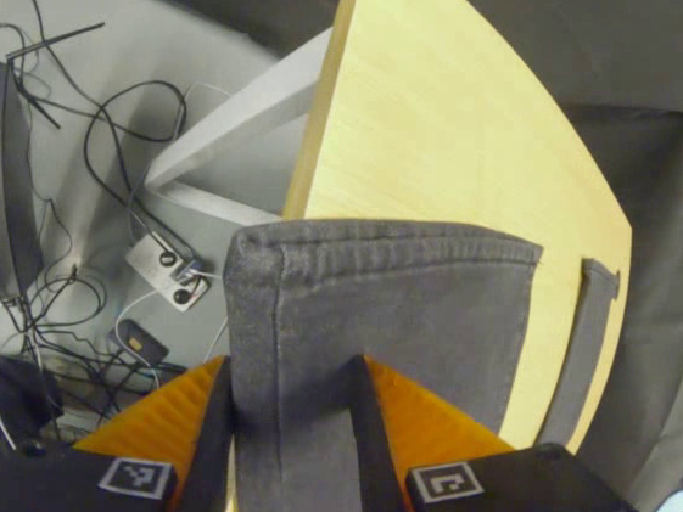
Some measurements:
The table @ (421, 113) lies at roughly 18.8 centimeters from the camera.
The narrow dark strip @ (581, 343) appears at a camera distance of 38.9 centimeters.
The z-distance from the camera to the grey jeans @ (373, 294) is 15.5 centimeters.
